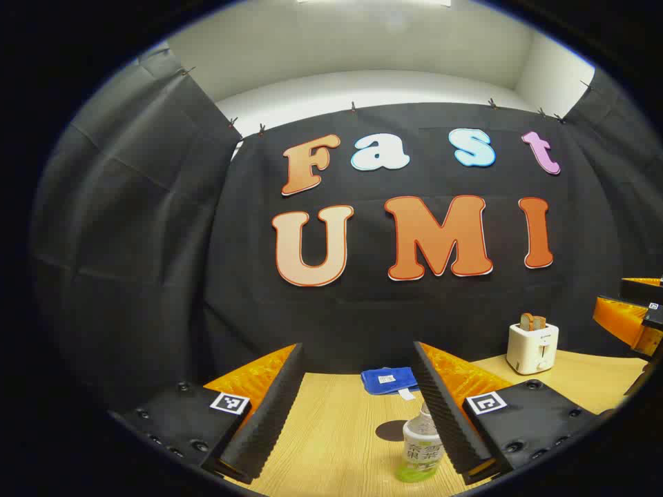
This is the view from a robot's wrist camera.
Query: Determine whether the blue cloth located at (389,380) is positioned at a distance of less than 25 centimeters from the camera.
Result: No
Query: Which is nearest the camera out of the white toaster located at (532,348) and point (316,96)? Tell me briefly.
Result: The white toaster located at (532,348) is closer.
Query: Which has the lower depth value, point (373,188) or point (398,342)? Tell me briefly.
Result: Pretty sure it's point (398,342).
